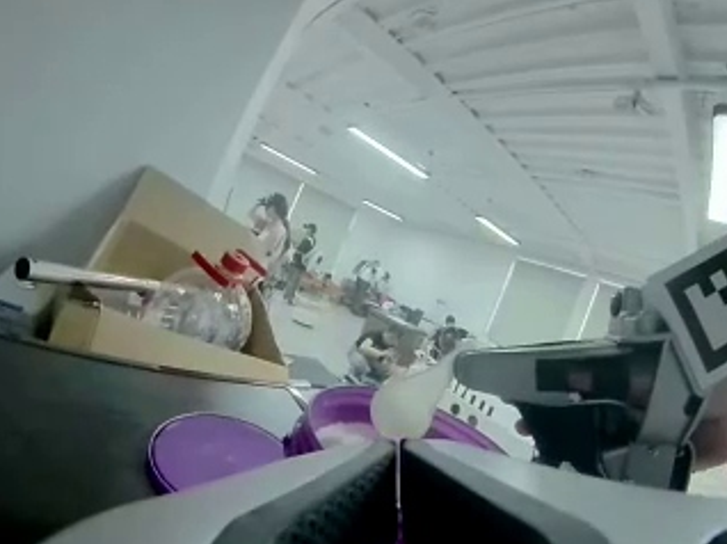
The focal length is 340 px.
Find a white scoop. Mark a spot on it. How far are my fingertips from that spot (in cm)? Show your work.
Where the fingertips would meet: pixel (417, 434), depth: about 11.0 cm
White scoop: pixel (398, 405), depth: about 25.0 cm
Forward = object depth - fingertip depth = 25.0 - 11.0 = 14.0 cm
Right of the fingertips: about -0.4 cm
Down from the fingertips: about 4.5 cm
Total distance = sqrt(forward^2 + right^2 + down^2) = sqrt(14.0^2 + (-0.4)^2 + 4.5^2) = 14.7 cm
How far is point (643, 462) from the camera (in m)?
0.154
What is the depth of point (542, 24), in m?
1.544
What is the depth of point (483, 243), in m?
4.946
